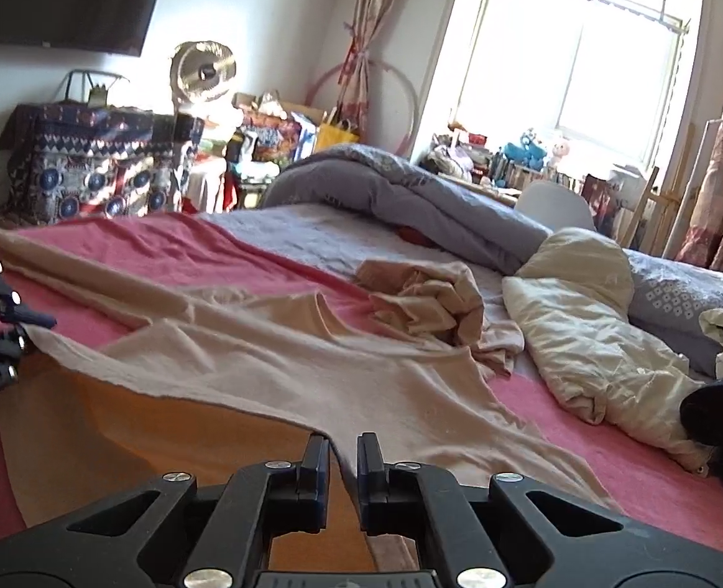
Please report the distance between the lens and the cream quilt @ (585,330). Use m. 0.73 m.
the camera and the beige long-sleeved garment @ (287,359) less than 0.25 m apart? (yes/no) No.
Tell me the distance from the viewpoint to the grey duvet @ (398,198). Use m. 1.20 m.
Find the depth of the fan @ (203,71). Use m. 1.47 m.
If you stretched a string from the pink bedsheet @ (119,242) straight to the grey duvet @ (398,198), how long would it be? Use m. 0.77 m.
Distance of the pink bedsheet @ (119,242) from the lens? Use m. 0.60 m.
Find which of the patterned cabinet @ (100,161) and point (551,205) lies farther from the camera. Point (551,205).
